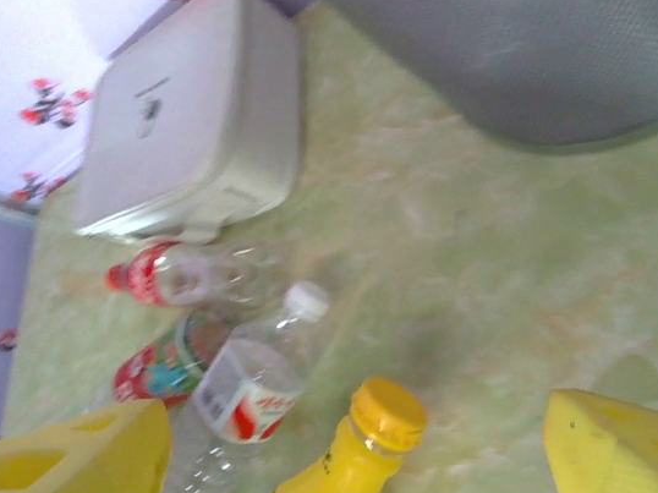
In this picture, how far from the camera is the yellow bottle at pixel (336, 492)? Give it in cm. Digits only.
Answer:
25.4
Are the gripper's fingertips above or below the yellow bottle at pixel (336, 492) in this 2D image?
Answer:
Above
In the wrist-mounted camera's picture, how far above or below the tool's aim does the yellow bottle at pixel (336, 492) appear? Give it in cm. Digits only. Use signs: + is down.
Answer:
16.2
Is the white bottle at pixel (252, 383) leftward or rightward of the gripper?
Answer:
left
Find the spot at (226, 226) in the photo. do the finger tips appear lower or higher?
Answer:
Lower
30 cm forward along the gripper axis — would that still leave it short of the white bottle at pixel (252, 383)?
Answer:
No
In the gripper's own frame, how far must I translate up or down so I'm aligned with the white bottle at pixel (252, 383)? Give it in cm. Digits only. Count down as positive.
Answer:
16.7
